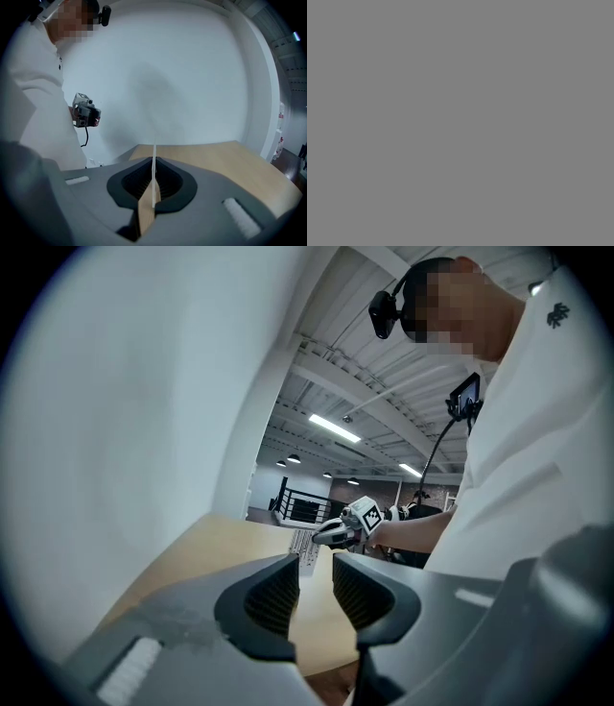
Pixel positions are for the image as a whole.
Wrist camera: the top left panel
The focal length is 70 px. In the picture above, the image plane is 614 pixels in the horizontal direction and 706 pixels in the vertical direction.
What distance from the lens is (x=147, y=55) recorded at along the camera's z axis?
1.382ft

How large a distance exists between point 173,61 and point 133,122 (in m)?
0.539

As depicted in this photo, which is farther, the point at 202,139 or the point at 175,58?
the point at 202,139

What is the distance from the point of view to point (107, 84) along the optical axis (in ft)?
1.596

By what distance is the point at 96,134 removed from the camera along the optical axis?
58.8 centimetres

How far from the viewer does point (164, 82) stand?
0.459 m

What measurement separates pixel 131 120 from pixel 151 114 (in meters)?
0.159

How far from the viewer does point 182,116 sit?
49.8 centimetres

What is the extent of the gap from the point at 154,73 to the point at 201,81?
0.346m

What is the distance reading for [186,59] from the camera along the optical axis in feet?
1.327

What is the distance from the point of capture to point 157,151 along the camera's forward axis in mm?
472

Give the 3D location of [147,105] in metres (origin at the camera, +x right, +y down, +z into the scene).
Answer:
(-0.043, -0.116, 0.501)

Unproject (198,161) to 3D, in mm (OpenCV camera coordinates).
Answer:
(265, 233, 360)

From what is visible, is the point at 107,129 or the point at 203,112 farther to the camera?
the point at 107,129

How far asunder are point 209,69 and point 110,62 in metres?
0.797

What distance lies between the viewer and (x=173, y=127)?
0.519m
